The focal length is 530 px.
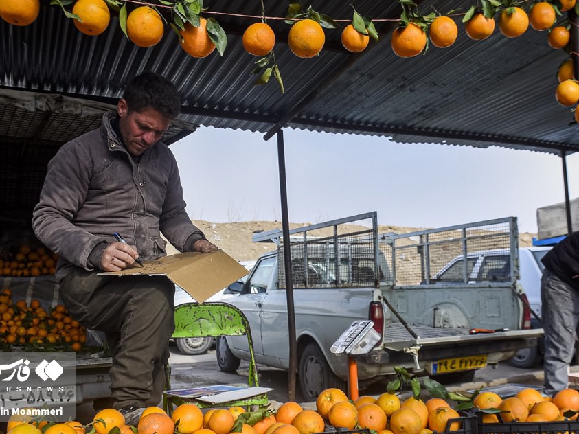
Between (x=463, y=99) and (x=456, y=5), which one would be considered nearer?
(x=456, y=5)

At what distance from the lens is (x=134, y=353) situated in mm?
2454

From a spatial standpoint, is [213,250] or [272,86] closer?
[213,250]

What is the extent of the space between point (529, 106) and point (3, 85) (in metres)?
5.92

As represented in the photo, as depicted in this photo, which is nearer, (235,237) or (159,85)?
(159,85)

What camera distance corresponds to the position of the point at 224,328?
3.83 m

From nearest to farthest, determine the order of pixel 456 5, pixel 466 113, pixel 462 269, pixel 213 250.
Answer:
pixel 213 250 < pixel 456 5 < pixel 466 113 < pixel 462 269

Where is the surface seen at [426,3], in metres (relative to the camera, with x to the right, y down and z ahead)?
(1.06, -1.64, 4.04)

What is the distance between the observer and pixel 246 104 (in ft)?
18.6

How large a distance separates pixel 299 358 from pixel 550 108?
4.58 m

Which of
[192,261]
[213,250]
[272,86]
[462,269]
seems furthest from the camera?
[462,269]

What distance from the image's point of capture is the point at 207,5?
12.9 feet

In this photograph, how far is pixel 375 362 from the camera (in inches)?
219

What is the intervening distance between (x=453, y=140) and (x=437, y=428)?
6.32 metres

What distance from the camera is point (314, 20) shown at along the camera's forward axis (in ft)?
6.75

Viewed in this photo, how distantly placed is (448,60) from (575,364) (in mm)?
6181

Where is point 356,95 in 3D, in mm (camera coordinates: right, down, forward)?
(728, -1325, 5743)

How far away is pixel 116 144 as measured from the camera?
2859mm

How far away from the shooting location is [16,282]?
5857mm

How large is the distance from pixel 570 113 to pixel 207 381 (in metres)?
6.52

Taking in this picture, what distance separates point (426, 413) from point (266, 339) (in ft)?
19.1

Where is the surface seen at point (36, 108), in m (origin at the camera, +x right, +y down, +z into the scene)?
(-1.95, -0.84, 4.07)

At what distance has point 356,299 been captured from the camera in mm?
5952
